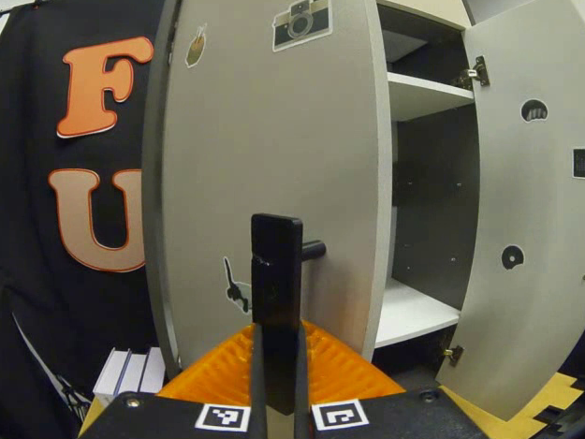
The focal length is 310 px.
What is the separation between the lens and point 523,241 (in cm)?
30.5

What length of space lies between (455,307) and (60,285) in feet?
2.790

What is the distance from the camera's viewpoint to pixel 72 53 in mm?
470

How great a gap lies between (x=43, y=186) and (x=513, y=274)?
0.904 m

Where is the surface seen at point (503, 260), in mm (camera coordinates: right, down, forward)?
(292, 76, 340)

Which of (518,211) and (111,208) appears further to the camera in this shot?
(111,208)

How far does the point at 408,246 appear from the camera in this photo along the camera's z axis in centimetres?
57.8

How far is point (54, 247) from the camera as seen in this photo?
0.543 metres

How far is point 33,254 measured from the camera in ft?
1.727

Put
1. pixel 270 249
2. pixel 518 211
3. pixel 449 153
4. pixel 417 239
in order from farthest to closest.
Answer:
pixel 417 239 > pixel 449 153 > pixel 518 211 > pixel 270 249

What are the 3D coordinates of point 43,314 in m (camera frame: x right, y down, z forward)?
(-0.643, 0.323, 0.551)

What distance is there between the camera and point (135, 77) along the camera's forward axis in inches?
21.38

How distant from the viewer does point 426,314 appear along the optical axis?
0.440 metres

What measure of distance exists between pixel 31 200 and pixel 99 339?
435 millimetres

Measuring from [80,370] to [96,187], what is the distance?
634 mm

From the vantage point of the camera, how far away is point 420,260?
1.779 feet

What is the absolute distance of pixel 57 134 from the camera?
50.0 cm

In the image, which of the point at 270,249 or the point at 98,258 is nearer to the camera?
the point at 270,249

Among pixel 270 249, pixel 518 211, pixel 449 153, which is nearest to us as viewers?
pixel 270 249

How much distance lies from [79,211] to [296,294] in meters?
0.640

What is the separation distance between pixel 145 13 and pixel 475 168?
32.91 inches

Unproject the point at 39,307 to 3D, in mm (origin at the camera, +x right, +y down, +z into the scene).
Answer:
(-647, 298, 546)

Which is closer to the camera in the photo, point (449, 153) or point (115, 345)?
point (449, 153)
